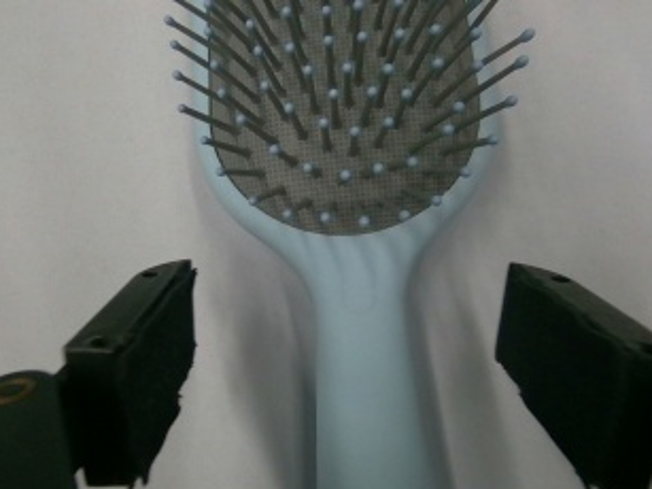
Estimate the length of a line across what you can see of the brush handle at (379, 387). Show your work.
Physical span ≈ 1.9 cm
Opposite edges: (316, 391), (418, 386)
Span in pixels = √((418 - 316)² + (391 - 386)²) = 102 px
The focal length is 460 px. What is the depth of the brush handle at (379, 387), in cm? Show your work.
Distance = focal length · physical span / span in pixels = 460 · 1.9 / 102 = 8.6 cm
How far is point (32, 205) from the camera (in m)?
0.128
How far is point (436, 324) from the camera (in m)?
0.117
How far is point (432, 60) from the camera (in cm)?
9.2
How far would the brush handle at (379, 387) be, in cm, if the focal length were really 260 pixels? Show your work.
Distance = focal length · physical span / span in pixels = 260 · 1.9 / 102 = 4.8 cm
